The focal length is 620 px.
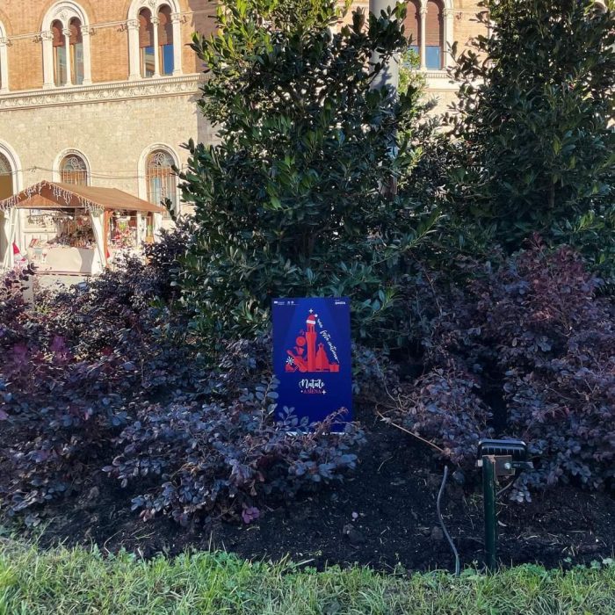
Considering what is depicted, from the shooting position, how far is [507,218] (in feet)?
17.6

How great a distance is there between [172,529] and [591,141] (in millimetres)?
4290

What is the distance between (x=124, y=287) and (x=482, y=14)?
4.39 meters

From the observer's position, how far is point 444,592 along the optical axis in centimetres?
250

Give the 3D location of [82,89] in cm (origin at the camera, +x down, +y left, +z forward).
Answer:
(-1069, 1103, 3011)

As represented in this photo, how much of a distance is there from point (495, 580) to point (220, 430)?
5.12ft

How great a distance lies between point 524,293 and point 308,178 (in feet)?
5.38

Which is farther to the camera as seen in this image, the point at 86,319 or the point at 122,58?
the point at 122,58

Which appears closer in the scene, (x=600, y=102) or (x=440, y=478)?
(x=440, y=478)

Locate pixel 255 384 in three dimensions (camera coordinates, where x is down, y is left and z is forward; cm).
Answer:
(51, 35, 407)

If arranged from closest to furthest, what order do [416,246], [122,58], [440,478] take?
[440,478], [416,246], [122,58]

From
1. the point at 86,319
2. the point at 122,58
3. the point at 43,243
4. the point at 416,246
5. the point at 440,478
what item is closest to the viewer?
the point at 440,478

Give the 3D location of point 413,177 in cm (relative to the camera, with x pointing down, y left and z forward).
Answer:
(-126, -102, 595)

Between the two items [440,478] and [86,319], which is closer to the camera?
[440,478]

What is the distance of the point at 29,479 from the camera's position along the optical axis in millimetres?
3541

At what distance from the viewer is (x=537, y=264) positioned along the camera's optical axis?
423cm

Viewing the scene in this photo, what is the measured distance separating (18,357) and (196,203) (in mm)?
1648

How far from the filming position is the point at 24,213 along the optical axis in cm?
3100

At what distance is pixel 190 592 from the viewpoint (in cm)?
248

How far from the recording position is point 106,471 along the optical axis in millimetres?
3400

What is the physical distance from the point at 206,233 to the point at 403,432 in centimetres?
208

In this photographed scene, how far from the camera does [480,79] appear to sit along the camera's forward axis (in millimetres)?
6402

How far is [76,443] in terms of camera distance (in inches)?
139
